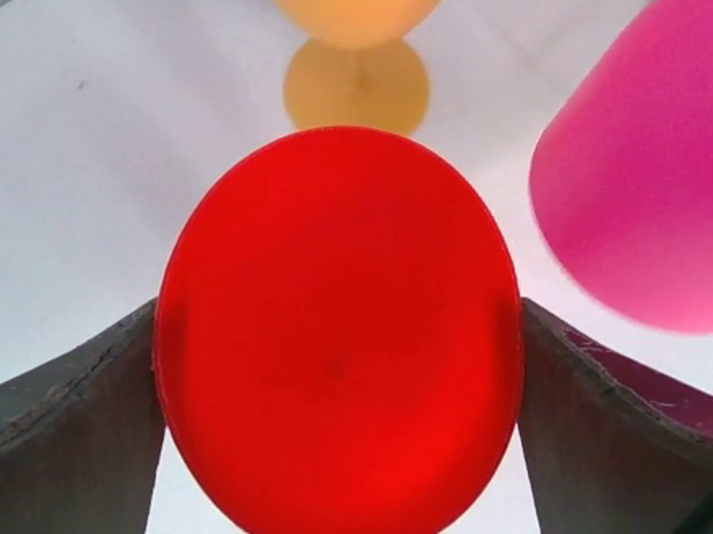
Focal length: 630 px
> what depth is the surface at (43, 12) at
about 33.6 centimetres
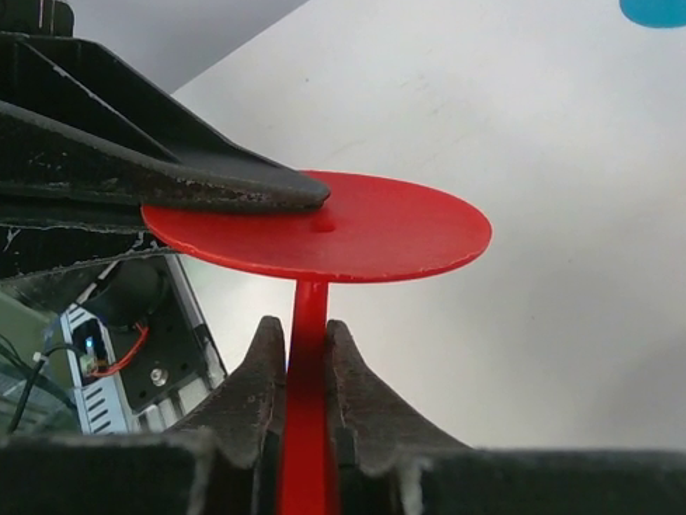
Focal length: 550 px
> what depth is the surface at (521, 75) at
about 47.1 centimetres
